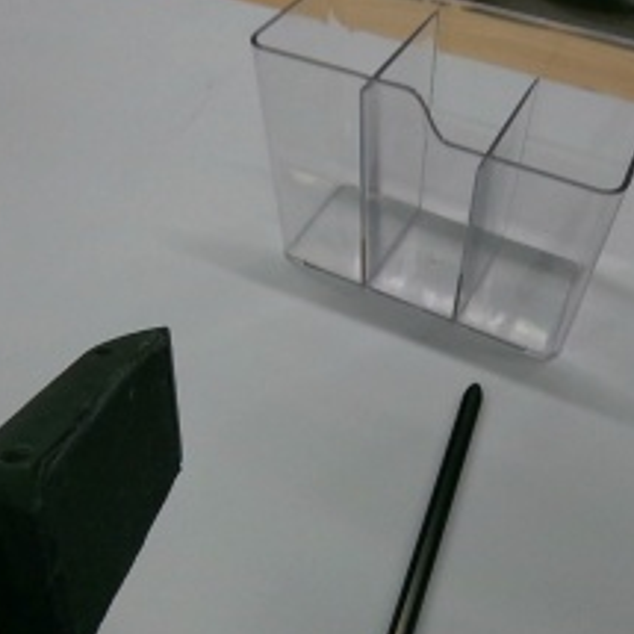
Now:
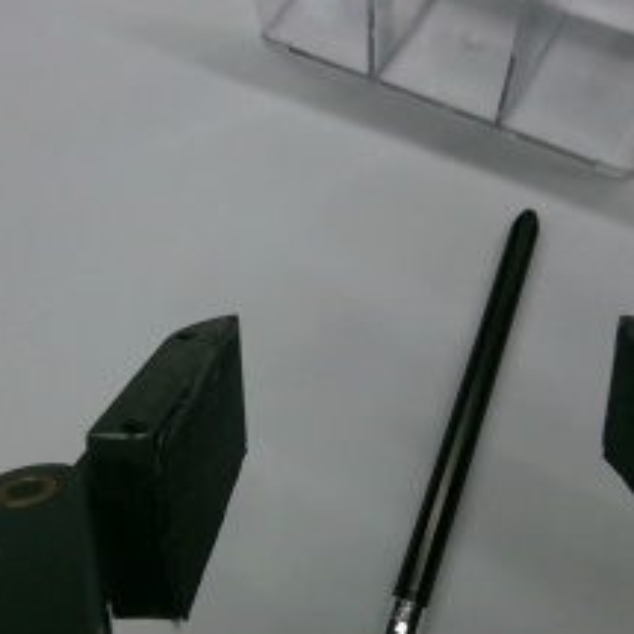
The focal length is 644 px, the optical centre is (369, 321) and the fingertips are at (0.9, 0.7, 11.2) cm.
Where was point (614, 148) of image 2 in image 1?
[538, 338]
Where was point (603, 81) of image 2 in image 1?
[528, 287]
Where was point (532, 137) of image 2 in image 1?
[478, 329]
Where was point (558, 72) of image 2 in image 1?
[497, 281]
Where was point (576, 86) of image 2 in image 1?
[510, 292]
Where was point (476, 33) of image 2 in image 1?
[437, 252]
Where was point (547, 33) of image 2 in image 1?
[488, 253]
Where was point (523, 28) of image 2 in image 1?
[469, 247]
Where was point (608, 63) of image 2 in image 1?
[532, 274]
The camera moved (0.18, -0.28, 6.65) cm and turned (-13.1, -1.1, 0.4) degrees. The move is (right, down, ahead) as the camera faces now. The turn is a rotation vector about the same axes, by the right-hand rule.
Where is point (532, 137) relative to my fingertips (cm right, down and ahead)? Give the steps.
In image 1: (478, 329)
Lens distortion: small
Corrected for the turn = (478, 329) rotated by (13.1, 1.1, -0.4) degrees = (493, 178)
Parallax in y = 178 - 137 = 41 px
Pixels from centre = 178 - 321 = -143 px
Depth = (focal length * move down - pixels from centre * move ahead) / parallax = (644 * (-0.28) - (-143) * 6.65) / 41 = (-180.32 - (-950.95)) / 41 = 770.63 / 41 = 18.8 cm
Right of the camera = (x - centre x) * depth / focal length = (532 - 369) * 18.8 / 644 = 4.8 cm
Down from the camera = (y - centre y) * depth / focal length = (137 - 321) * 18.8 / 644 = -5.4 cm
Offset = (right, down, depth) - fingertips = (4.8, -5.4, 18.8) - (0.9, 0.7, 11.2) = (3.9, -6.1, 7.6) cm
Between the fingers? no
